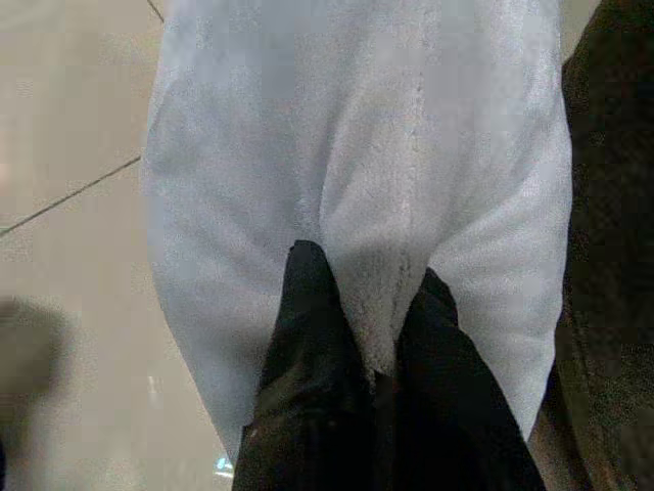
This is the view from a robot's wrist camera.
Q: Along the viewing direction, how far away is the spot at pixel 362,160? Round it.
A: Around 7 centimetres.
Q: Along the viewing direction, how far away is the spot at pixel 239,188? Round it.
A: Around 10 centimetres.
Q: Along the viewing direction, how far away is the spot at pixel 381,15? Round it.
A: Around 8 centimetres.
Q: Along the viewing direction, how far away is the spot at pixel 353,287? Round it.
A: Around 7 centimetres.
